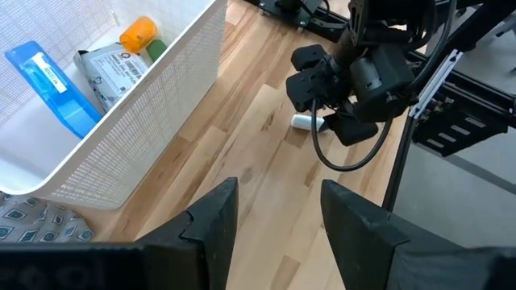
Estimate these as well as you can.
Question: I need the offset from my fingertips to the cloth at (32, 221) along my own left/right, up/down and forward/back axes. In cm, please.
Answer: 34.2cm to the left; 17.6cm down; 21.8cm forward.

